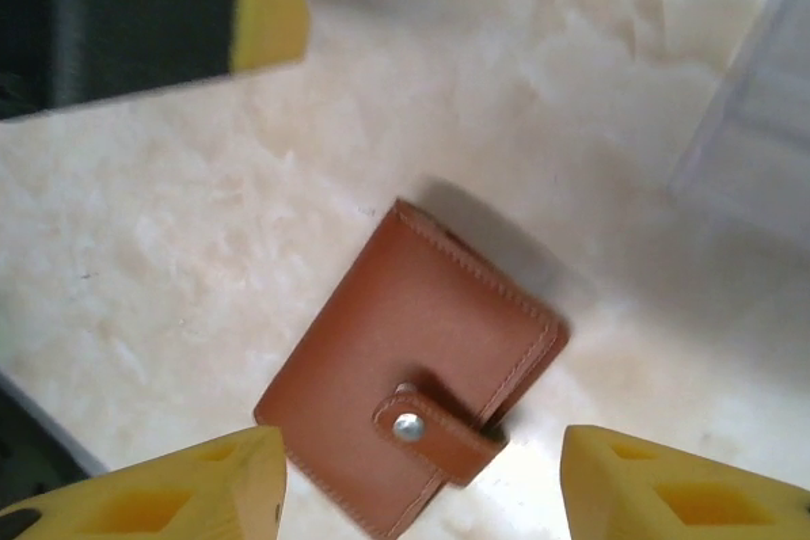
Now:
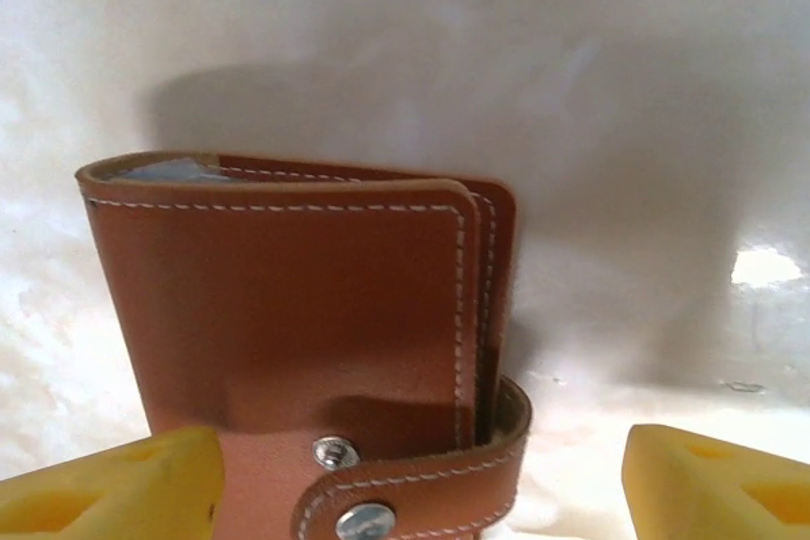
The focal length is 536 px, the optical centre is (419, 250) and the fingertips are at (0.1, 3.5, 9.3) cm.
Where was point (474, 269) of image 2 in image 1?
[537, 353]
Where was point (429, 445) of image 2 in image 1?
[457, 420]
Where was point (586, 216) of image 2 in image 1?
[594, 370]
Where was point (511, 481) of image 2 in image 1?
[478, 467]
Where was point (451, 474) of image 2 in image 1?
[458, 436]
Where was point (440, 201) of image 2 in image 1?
[544, 316]
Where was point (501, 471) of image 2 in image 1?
[477, 457]
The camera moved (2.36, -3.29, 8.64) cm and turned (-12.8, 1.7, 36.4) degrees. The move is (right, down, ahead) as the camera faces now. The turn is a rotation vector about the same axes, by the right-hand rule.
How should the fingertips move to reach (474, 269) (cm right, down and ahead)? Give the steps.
Same point in image 1: (537, 353)
Lens distortion: small
Without the rotation = (537, 353) rotated by (12.8, -1.7, -36.4) degrees = (522, 155)
Parallax in y = 155 - 269 = -114 px
Pixels from centre = 155 - 250 = -95 px
Depth = (focal length · move down - pixels from centre · move ahead) / parallax = (536 · (-3.29) - (-95) · 8.64) / (-114) = (-1763.44 - (-820.8)) / (-114) = -942.64 / (-114) = 8.3 cm
Right of the camera = (x - centre x) · depth / focal length = (474 - 419) · 8.3 / 536 = 0.9 cm
Down from the camera = (y - centre y) · depth / focal length = (269 - 250) · 8.3 / 536 = 0.3 cm
Offset = (right, down, depth) - fingertips = (0.9, 0.3, 8.3) - (0.1, 3.5, 9.3) = (0.8, -3.2, -1.0) cm
Between the fingers? no
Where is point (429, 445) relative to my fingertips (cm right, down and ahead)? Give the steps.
Same point in image 1: (457, 420)
Lens distortion: small
Without the rotation = (457, 420) rotated by (12.8, -1.7, -36.4) degrees = (495, 254)
Parallax in y = 254 - 445 = -191 px
Pixels from centre = 254 - 250 = 4 px
Depth = (focal length · move down - pixels from centre · move ahead) / parallax = (536 · (-3.29) - 4 · 8.64) / (-191) = (-1763.44 - 34.56) / (-191) = -1798 / (-191) = 9.4 cm
Right of the camera = (x - centre x) · depth / focal length = (429 - 419) · 9.4 / 536 = 0.2 cm
Down from the camera = (y - centre y) · depth / focal length = (445 - 250) · 9.4 / 536 = 3.4 cm
Offset = (right, down, depth) - fingertips = (0.2, 3.4, 9.4) - (0.1, 3.5, 9.3) = (0.1, -0.1, 0.1) cm
Between the fingers? yes
